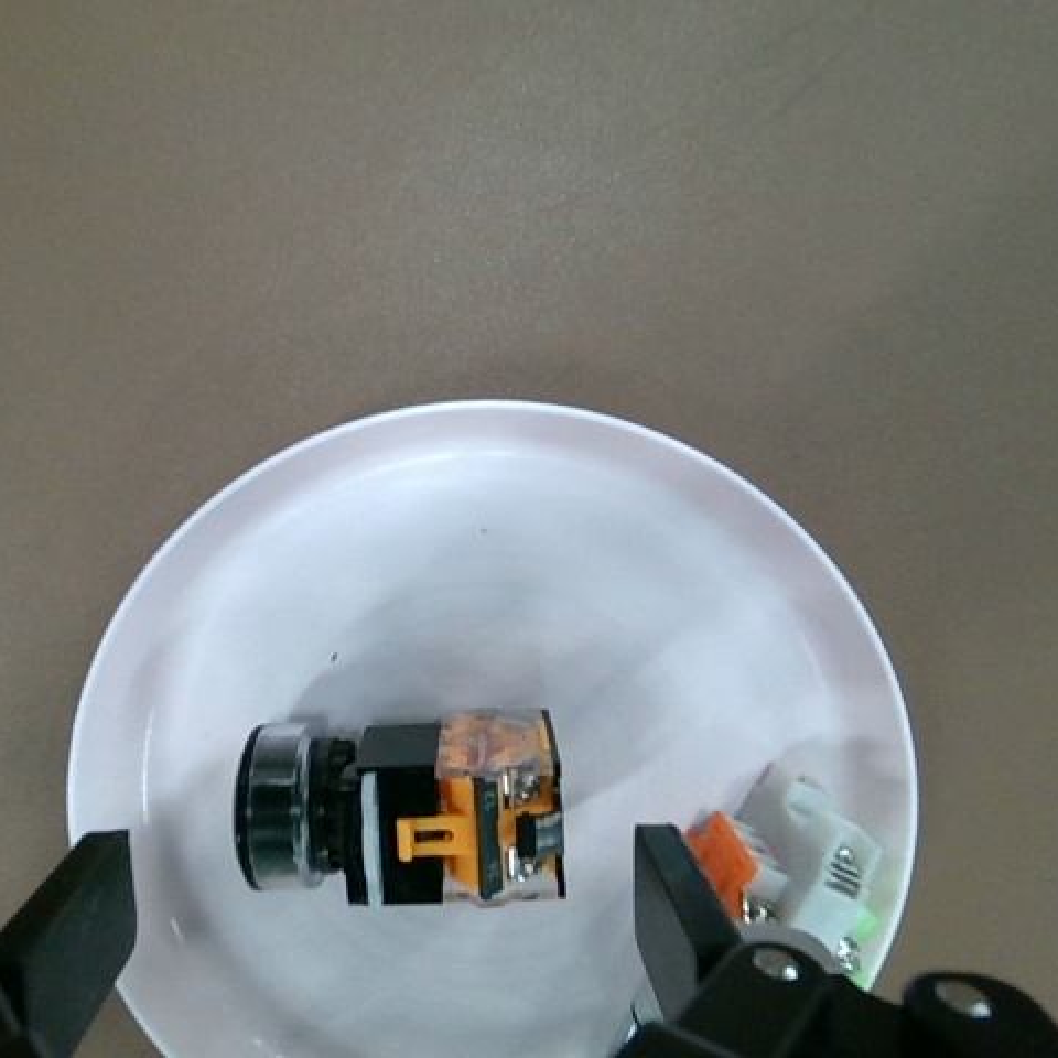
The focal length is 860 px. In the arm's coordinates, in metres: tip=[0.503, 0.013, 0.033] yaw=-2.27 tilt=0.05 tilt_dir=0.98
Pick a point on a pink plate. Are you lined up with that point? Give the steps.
Pink plate: at (501, 532)
Going straight down, the gripper lands at: (384, 837)
Error right in the picture ≈ 0.024 m
Error up in the picture ≈ 0.055 m
Picture right, in the arm's axes = (cos(yaw), sin(yaw)) = (cos(-2.27), sin(-2.27)) = (-0.644, -0.765)
Picture up, in the arm's axes = (-sin(yaw), cos(yaw)) = (0.765, -0.644)
Move = error right × picture right + error up × picture up = 0.024 × (-0.644, -0.765) + 0.055 × (0.765, -0.644) = (0.027, -0.054) m
New position = tip + move = (0.503, 0.013) + (0.027, -0.054) = (0.530, -0.041) m
Length of the move = √(0.027² + (-0.054)²) = 0.060 m
Lined up (within 0.02 m)? 0.060 ≥ 0.02, so no
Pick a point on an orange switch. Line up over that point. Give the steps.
Orange switch: at (411, 805)
Going straight down, the gripper lands at: (384, 837)
Error right in the picture ≈ 0.006 m
Error up in the picture ≈ 0.005 m
Picture right, in the arm's axes = (cos(yaw), sin(yaw)) = (cos(-2.27), sin(-2.27)) = (-0.644, -0.765)
Picture up, in the arm's axes = (-sin(yaw), cos(yaw)) = (0.765, -0.644)
Move = error right × picture right + error up × picture up = 0.006 × (-0.644, -0.765) + 0.005 × (0.765, -0.644) = (0.000, -0.008) m
New position = tip + move = (0.503, 0.013) + (0.000, -0.008) = (0.503, 0.005) m
Length of the move = √(0.000² + (-0.008)²) = 0.008 m
Already lined up (within 0.02 m)? 0.008 < 0.02, so yes
